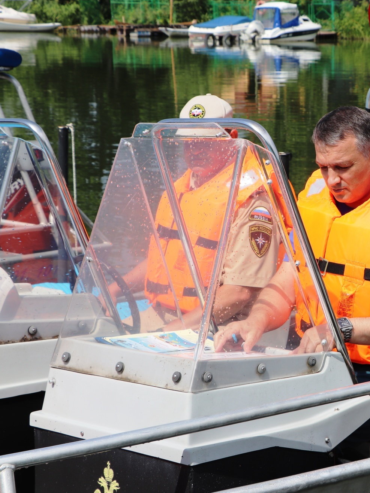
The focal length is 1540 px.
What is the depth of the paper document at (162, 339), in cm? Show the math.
Endpoints: (98, 341), (212, 338)
Physical size ≈ 32.5 cm
Size in the image = √((212 - 98)² + (341 - 338)²) = 114 px
Distance from the camera = focal length · physical size / size in the image = 1540 · 32.5 / 114 = 439.0 cm
